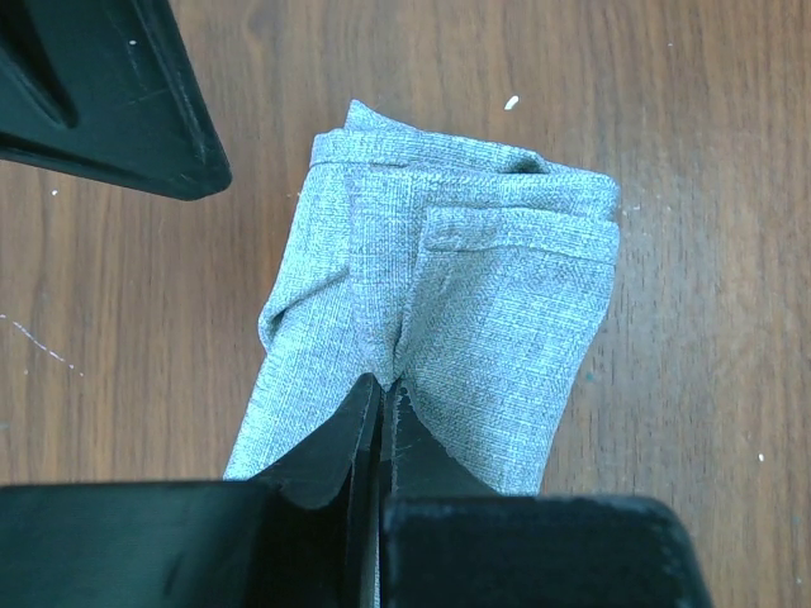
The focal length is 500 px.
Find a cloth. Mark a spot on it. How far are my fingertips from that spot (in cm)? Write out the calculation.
Where the fingertips would meet: pixel (386, 389), depth ~ 14.8 cm
Cloth: pixel (449, 260), depth ~ 13.3 cm
Ahead = object depth - fingertip depth = 13.3 - 14.8 = -1.5 cm
Right of the fingertips ~ 1.8 cm
Down from the fingertips ~ -3.7 cm
Straight-line distance = sqrt(ahead**2 + right**2 + down**2) = sqrt((-1.5)**2 + 1.8**2 + (-3.7)**2) = 4.4 cm
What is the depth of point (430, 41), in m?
0.168
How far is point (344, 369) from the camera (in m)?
0.151
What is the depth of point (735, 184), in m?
0.148
